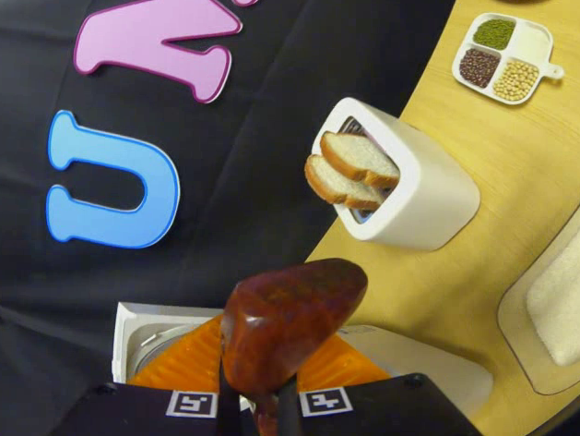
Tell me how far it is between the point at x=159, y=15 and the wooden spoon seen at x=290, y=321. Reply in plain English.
Measured in 3D, the distance from the point at x=159, y=15 to the wooden spoon seen at x=290, y=321 is 0.547 m.
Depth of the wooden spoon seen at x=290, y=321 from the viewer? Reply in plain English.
The range from the camera to the wooden spoon seen at x=290, y=321 is 0.076 m.
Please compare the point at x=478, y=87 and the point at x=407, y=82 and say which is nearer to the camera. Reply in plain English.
Of the point at x=478, y=87 and the point at x=407, y=82, the camera is closer to the point at x=478, y=87.
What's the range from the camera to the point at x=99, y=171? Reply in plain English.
Seen from the camera, the point at x=99, y=171 lies at a depth of 0.501 m.
